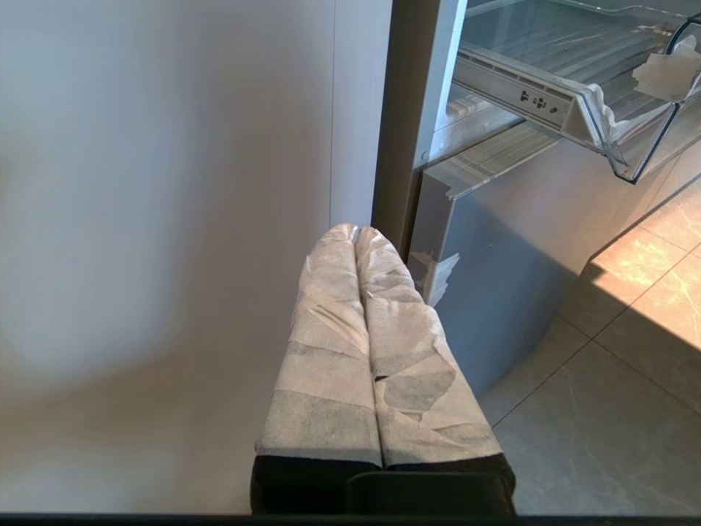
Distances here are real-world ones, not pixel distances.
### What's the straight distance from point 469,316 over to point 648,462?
Best guess: 706 millimeters.

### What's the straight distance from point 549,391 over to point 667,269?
Best guess: 634 millimeters.

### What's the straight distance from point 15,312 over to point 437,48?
Best guess: 435 millimeters.

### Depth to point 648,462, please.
It's about 1122 millimeters away.

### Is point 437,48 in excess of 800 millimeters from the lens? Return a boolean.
false

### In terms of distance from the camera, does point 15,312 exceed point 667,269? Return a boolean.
false

